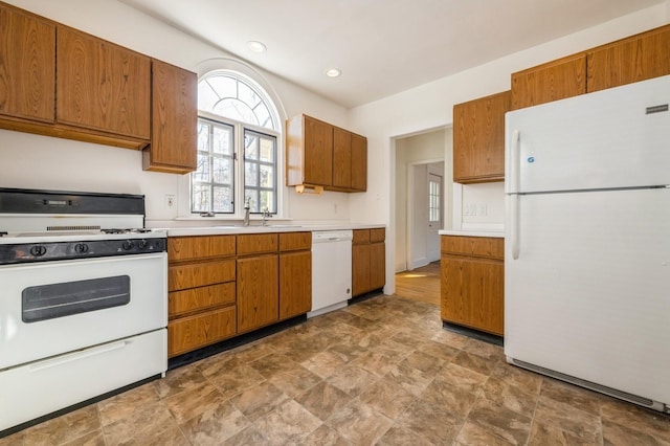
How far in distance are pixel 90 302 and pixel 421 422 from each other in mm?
1880

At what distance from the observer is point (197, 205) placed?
2.60 meters

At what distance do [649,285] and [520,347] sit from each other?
778mm

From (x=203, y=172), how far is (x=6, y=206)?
1.27 meters

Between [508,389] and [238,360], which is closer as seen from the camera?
[508,389]

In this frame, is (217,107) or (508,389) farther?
(217,107)

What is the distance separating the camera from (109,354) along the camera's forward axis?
5.19ft

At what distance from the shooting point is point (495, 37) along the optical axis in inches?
96.7

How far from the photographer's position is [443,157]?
4.83 meters

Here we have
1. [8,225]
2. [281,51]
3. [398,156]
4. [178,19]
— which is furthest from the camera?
[398,156]

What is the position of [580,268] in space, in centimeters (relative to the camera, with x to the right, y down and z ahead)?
(148, 27, 167)

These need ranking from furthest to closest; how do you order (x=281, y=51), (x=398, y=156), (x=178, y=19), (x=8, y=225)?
(x=398, y=156) > (x=281, y=51) > (x=178, y=19) > (x=8, y=225)

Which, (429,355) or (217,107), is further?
(217,107)

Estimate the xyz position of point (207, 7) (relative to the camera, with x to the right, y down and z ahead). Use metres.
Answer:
(-0.97, -1.64, 2.12)

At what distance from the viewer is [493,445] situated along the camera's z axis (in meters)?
1.27

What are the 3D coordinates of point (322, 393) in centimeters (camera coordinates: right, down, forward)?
(-7, 101, 165)

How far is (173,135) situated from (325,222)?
6.87 ft

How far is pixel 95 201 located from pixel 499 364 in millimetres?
3076

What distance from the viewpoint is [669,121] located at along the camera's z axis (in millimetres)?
1432

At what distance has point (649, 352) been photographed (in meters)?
1.48

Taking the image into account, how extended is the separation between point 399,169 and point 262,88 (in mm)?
2945

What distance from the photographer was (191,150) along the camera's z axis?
222cm

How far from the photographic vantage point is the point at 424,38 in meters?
2.48
